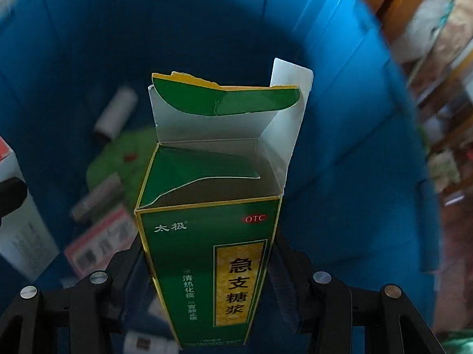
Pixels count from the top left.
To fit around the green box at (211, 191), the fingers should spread 5.4 cm.
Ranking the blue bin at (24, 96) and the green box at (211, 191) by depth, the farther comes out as the blue bin.
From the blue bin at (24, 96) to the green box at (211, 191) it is 25.2 cm.
